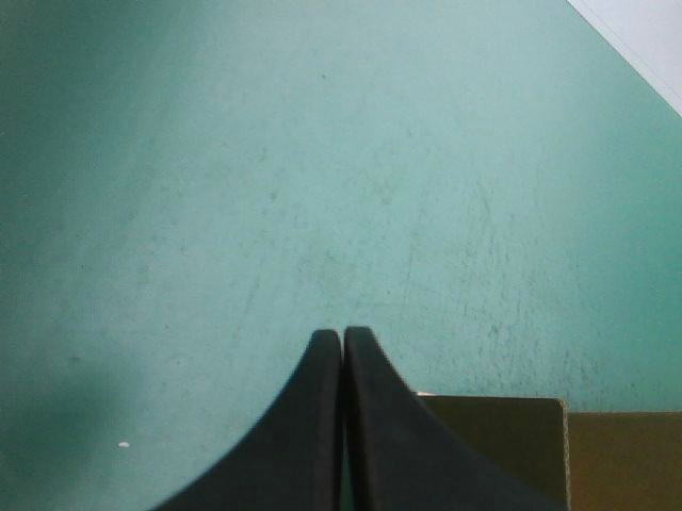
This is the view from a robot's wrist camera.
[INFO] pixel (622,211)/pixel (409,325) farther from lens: Pixel (622,211)
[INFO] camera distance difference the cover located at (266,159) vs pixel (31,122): 0.055 meters
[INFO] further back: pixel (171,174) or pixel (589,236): Pixel (589,236)
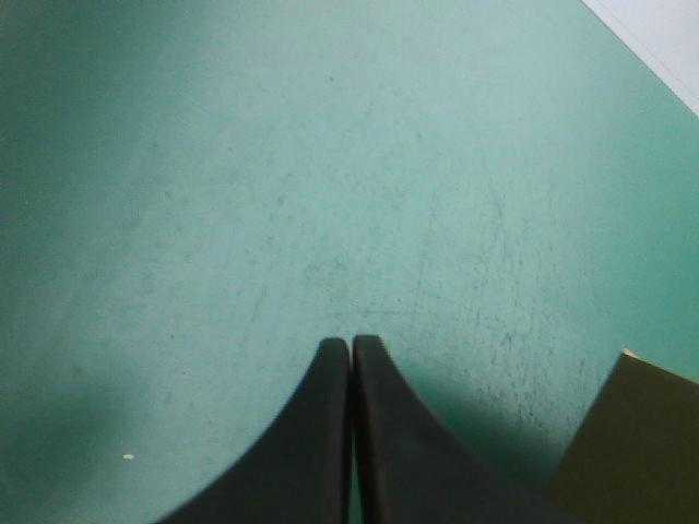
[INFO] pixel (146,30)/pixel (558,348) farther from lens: Pixel (558,348)
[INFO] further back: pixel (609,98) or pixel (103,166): Pixel (609,98)
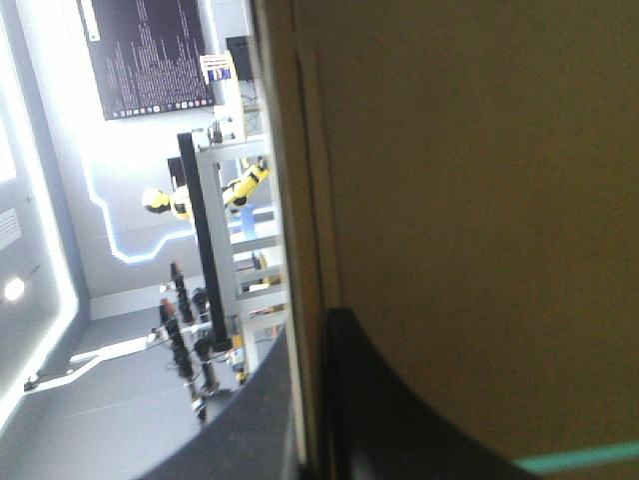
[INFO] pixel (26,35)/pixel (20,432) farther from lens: Pixel (26,35)
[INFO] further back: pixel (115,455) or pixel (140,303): Pixel (140,303)
